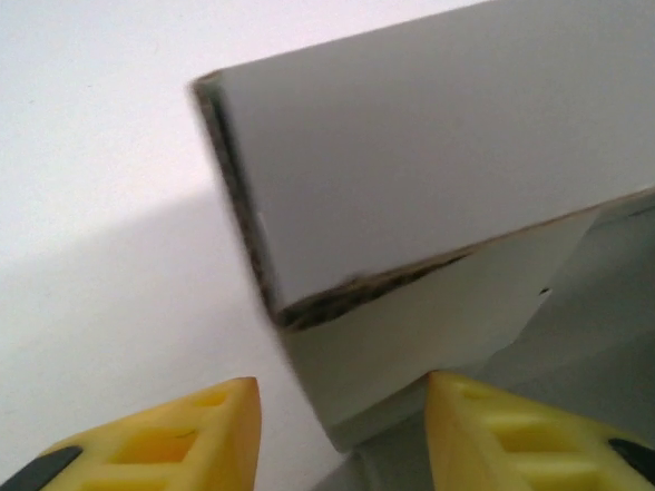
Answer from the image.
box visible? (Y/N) Y.
